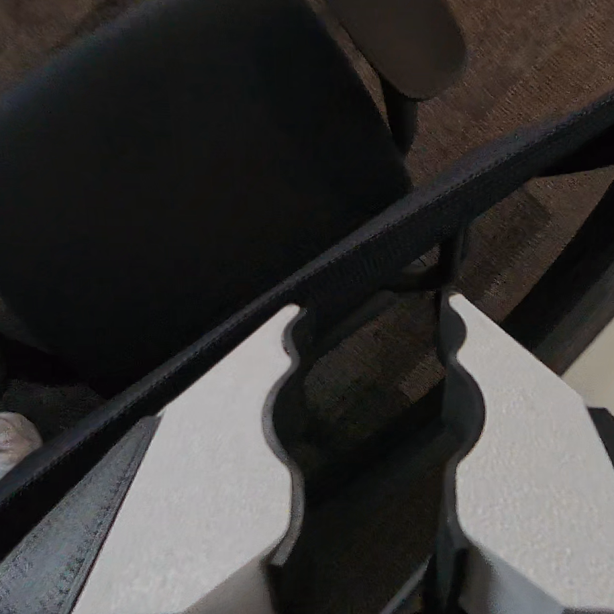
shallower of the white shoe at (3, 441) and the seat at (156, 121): the seat
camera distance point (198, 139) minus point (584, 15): -489 millimetres
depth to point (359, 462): 446 millimetres
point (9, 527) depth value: 190 millimetres
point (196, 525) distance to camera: 75 millimetres
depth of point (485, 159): 162 millimetres
